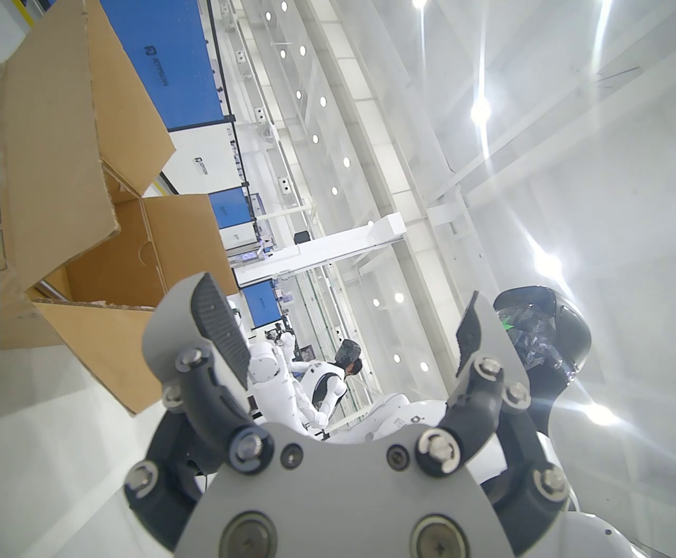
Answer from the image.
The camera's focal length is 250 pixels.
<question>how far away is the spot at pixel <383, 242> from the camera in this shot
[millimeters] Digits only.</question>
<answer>5640</answer>
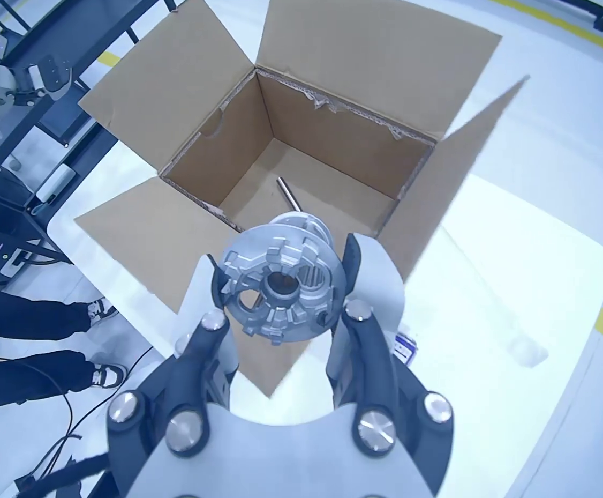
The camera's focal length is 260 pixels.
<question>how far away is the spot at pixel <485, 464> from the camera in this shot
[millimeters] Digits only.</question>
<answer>351</answer>
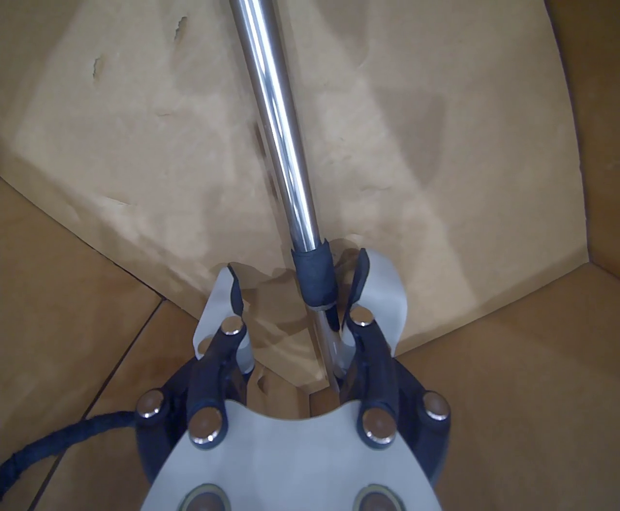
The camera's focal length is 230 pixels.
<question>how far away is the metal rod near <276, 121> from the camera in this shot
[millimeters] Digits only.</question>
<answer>82</answer>
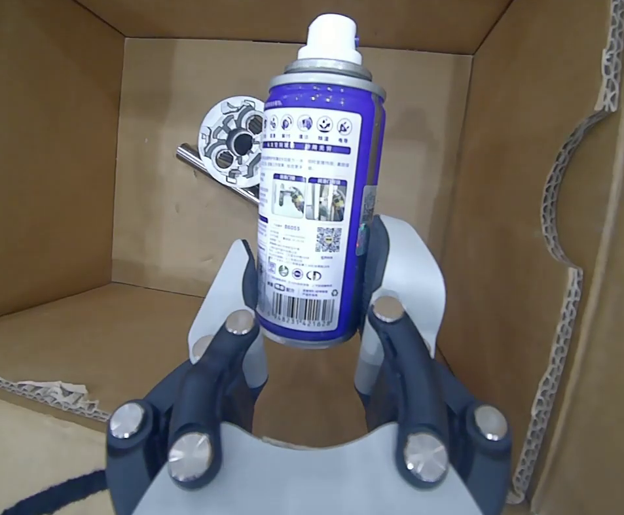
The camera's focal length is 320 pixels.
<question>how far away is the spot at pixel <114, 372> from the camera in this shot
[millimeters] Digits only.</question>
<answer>180</answer>
